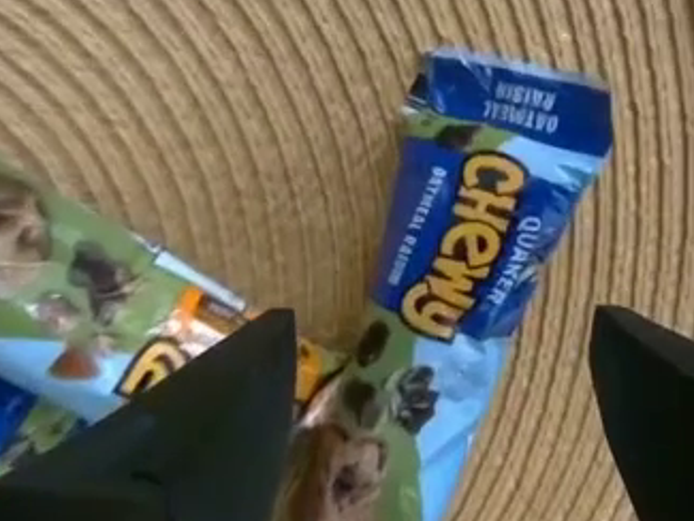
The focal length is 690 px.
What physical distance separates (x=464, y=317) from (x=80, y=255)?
0.07 m

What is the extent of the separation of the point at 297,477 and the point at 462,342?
0.141ft

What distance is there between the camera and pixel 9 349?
0.12 meters

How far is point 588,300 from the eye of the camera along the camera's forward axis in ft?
0.51

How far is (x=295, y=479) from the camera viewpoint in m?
0.14

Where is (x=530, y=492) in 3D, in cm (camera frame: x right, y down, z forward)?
(4.4, 5.5, 16.7)

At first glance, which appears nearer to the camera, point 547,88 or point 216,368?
point 216,368

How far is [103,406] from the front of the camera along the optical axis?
129mm

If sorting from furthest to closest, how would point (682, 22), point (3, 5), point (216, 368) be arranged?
point (682, 22), point (3, 5), point (216, 368)

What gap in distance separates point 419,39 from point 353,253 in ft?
0.15

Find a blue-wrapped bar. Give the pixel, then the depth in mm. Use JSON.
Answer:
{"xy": [475, 265], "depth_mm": 129}

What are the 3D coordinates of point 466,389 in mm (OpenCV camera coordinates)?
(23, 25, 136)

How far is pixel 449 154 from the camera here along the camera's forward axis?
0.420 feet

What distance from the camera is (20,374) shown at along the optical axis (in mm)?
125

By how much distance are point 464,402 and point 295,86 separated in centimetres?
6.9

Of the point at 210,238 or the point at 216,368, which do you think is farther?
the point at 210,238

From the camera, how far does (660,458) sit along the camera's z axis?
84mm

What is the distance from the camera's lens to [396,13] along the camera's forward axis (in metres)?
0.13
